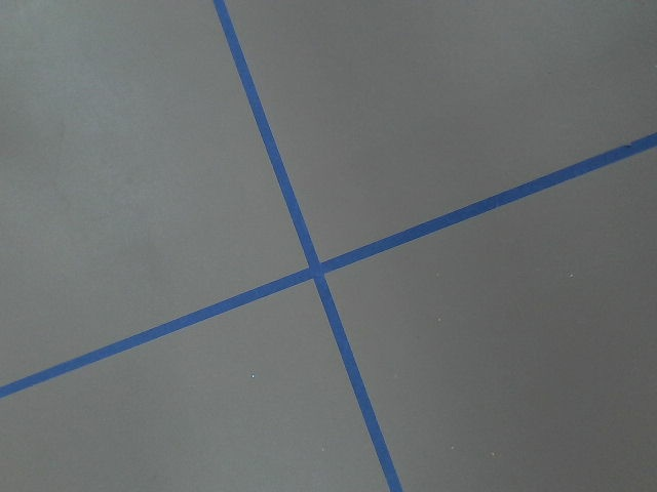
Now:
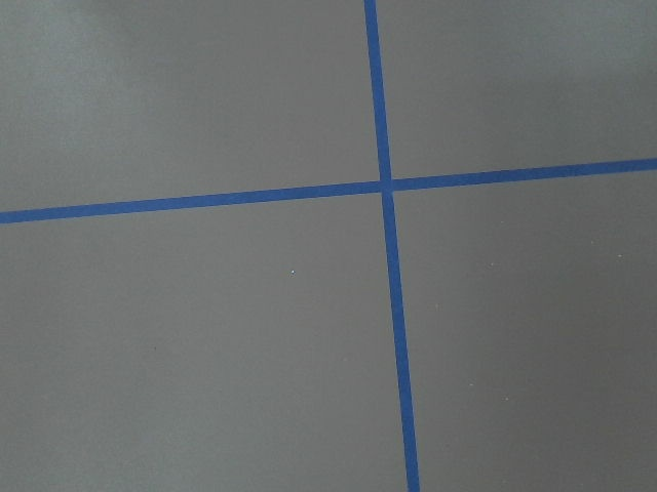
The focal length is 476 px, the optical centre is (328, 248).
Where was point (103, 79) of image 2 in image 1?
[52, 245]
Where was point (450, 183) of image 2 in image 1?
[376, 251]
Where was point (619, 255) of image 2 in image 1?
[571, 276]
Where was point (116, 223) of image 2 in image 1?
[94, 370]
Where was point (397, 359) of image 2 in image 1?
[372, 437]
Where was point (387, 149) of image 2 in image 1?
[308, 235]
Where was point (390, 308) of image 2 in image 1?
[352, 388]
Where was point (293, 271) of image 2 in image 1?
[253, 375]
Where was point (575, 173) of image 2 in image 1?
[499, 205]
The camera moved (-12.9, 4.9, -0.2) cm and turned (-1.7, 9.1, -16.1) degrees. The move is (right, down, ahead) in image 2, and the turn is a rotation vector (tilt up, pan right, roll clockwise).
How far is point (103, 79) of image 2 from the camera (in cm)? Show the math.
Match in image 1: (52, 245)
Lens distortion: small
Without the rotation = (52, 245) rotated by (1.7, -9.1, 16.1) degrees = (-45, 133)
Shift in x = -45 - 103 = -148 px
Pixels from centre = -45 - 328 = -373 px
Depth = (focal length * move right - pixels from centre * move ahead) / shift = (476 * (-12.9) - (-373) * (-0.2)) / (-148) = (-6140.4 - 74.6) / (-148) = -6215 / (-148) = 42.0 cm
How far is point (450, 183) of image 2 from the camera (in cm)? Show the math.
Match in image 1: (376, 251)
Lens distortion: small
Without the rotation = (376, 251) rotated by (1.7, -9.1, 16.1) degrees = (300, 240)
Shift in x = 300 - 450 = -150 px
Pixels from centre = 300 - 328 = -28 px
Depth = (focal length * move right - pixels from centre * move ahead) / shift = (476 * (-12.9) - (-28) * (-0.2)) / (-150) = (-6140.4 - 5.6) / (-150) = -6146 / (-150) = 41.0 cm
